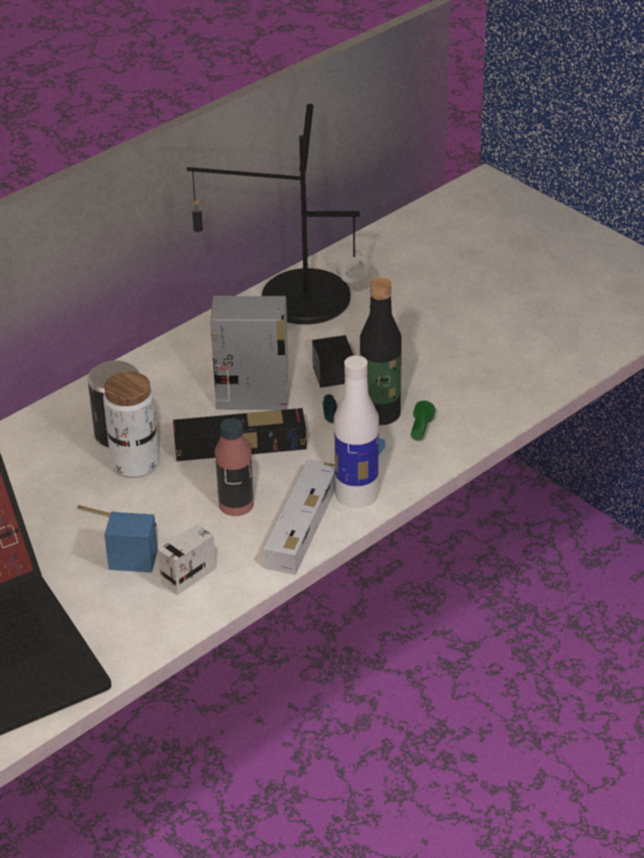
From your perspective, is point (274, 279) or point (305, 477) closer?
point (305, 477)

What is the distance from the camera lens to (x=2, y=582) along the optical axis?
2465 mm

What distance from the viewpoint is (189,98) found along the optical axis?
184.81 inches

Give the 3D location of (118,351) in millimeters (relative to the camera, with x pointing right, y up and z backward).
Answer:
(-329, 125, -3033)

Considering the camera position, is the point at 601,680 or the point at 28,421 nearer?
the point at 28,421

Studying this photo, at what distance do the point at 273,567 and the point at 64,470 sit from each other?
36.9 centimetres

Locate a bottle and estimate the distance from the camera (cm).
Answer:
[234,470], 253.4 cm

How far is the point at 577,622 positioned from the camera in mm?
3264

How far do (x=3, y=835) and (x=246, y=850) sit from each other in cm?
38.1

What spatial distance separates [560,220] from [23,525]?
1.140 meters

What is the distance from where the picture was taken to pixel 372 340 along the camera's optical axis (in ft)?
8.675

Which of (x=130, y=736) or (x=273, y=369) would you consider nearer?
(x=273, y=369)

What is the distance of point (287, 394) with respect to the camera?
275.6 cm

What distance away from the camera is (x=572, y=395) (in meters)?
2.781

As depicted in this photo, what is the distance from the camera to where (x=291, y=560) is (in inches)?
97.66

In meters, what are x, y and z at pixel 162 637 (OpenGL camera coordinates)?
(-0.205, -0.268, -2.411)

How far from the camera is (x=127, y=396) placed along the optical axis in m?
2.564

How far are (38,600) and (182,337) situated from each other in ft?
1.989
